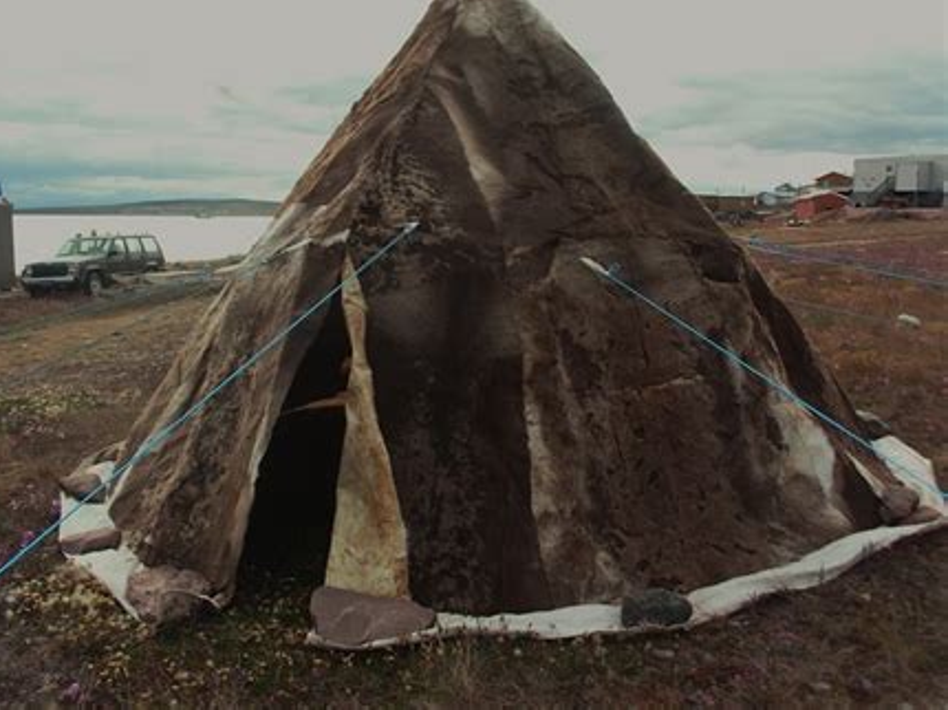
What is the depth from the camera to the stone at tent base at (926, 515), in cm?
715.0
